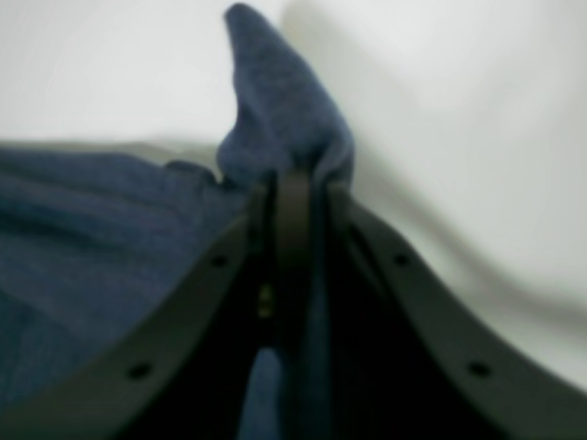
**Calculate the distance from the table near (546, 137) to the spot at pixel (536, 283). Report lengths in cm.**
Around 4.9 centimetres, point to point.

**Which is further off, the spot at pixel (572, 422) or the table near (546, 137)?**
The table near (546, 137) is deeper.

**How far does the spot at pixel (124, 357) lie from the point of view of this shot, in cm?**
The camera is 6.1 centimetres from the spot at pixel (124, 357).

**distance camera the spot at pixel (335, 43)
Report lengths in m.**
0.176 metres, roughly.

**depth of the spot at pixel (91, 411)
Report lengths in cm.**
About 5.0 centimetres.

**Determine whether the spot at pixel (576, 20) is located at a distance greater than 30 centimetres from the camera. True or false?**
False.

